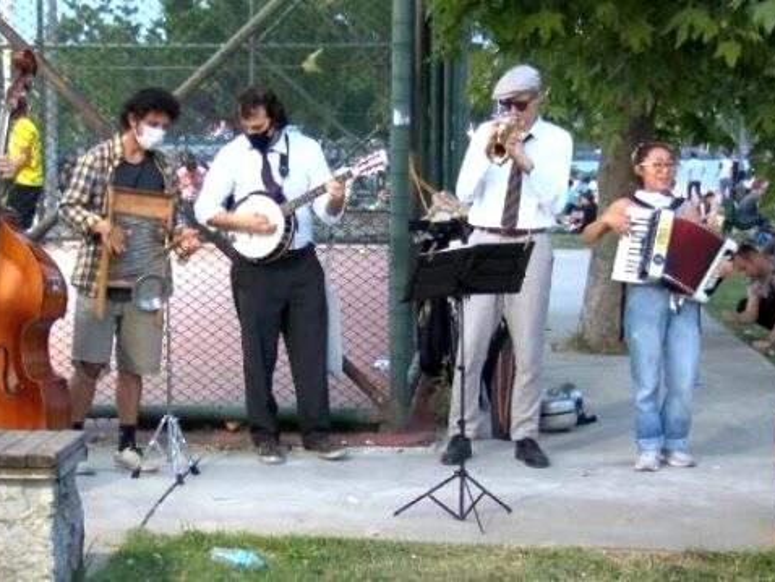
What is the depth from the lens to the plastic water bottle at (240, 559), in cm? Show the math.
Edge pixels: (210, 554), (264, 561)
Real size across the view ≈ 21.8 cm
Size in pixels = √((264 − 210)² + (561 − 554)²) = 54 px
Focal length ≈ 1520 px
Distance = focal length × real size / size in pixels = 1520 × 21.8 / 54 = 613.6 cm
